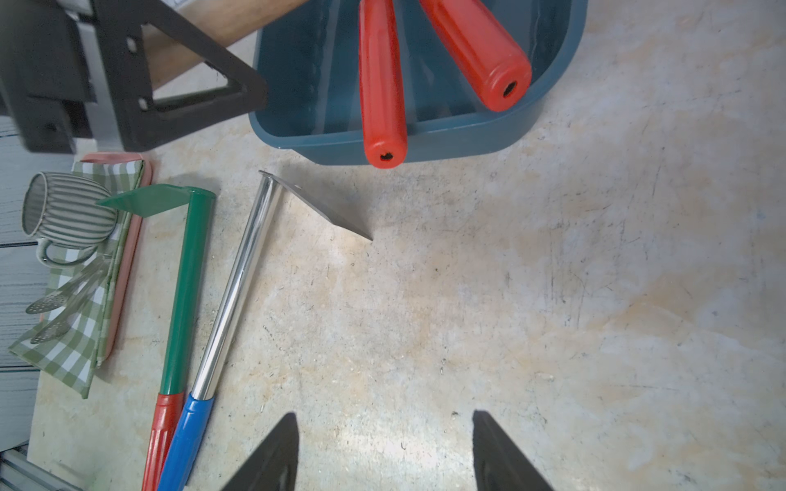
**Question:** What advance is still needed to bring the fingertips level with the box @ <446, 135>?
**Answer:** 12.6 centimetres.

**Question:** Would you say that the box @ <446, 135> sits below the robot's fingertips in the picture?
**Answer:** No.

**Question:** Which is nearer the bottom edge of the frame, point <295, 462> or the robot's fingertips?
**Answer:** Point <295, 462>.

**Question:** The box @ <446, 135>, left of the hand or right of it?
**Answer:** Right.

